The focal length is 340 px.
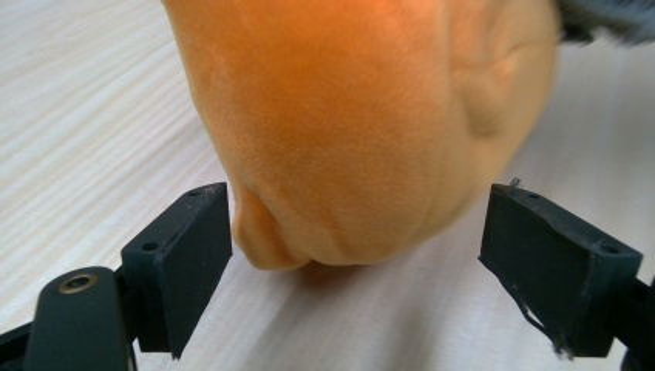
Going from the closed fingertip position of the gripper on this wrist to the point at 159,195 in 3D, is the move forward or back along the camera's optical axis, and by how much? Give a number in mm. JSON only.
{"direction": "forward", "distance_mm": 39}

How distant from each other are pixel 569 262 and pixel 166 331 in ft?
0.266

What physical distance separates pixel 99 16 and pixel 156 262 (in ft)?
0.852

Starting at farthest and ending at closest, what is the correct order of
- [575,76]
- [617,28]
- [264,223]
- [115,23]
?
[115,23], [575,76], [617,28], [264,223]

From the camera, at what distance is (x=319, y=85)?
7.1 centimetres

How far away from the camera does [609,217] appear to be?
0.494 ft

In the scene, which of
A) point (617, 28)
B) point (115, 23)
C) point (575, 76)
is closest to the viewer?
point (617, 28)

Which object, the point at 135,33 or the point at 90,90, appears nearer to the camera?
the point at 90,90

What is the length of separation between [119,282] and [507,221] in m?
0.089

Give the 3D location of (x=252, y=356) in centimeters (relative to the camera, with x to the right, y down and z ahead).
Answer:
(-2.6, 5.9, 11.6)

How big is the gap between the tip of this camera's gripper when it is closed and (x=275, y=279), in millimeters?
45

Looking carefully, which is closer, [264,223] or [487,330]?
[264,223]

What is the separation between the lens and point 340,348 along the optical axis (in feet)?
0.386

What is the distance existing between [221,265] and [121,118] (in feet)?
0.437

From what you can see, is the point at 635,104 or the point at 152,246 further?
the point at 635,104

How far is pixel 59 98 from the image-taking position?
189 millimetres

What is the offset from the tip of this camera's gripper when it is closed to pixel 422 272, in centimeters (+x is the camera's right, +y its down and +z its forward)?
(2.8, 2.7, 2.1)

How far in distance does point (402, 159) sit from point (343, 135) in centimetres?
1.4

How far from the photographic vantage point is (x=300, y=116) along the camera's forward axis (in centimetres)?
7.4

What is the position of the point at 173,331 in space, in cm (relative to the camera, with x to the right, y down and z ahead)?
(-3.1, 3.0, 6.8)

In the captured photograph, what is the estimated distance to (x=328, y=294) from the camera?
0.129m

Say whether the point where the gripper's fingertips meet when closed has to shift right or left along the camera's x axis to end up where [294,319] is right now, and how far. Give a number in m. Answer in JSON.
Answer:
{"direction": "left", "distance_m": 0.022}

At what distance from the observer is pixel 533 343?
0.392 feet

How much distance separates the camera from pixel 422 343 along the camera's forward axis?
11.9 centimetres

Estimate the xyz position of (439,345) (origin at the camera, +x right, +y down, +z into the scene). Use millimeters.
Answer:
(40, 57, 119)

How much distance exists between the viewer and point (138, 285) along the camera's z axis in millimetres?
65

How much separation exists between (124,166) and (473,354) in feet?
0.561
